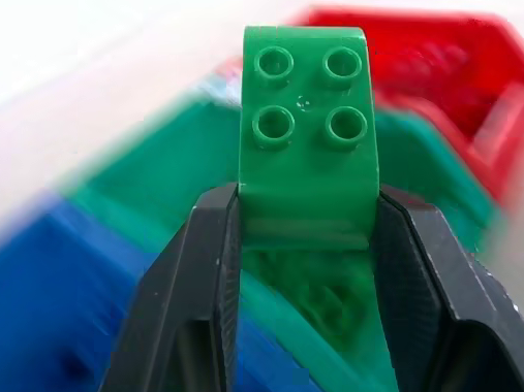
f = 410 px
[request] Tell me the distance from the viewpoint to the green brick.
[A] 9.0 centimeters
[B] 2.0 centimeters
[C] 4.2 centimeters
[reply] A
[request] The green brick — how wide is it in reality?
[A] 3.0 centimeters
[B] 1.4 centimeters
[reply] A
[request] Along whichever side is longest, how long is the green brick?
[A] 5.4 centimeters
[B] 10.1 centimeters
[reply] A
